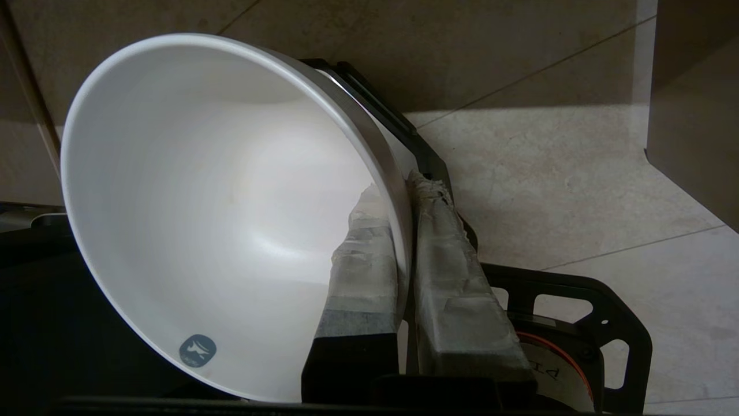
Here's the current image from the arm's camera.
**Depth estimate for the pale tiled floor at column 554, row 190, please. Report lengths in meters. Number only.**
0.618

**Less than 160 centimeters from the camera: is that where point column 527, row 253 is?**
Yes

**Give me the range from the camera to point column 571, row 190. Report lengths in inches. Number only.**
24.0

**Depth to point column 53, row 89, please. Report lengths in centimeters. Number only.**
88.5

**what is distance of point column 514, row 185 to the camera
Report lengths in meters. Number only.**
0.636

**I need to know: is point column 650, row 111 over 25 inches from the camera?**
No

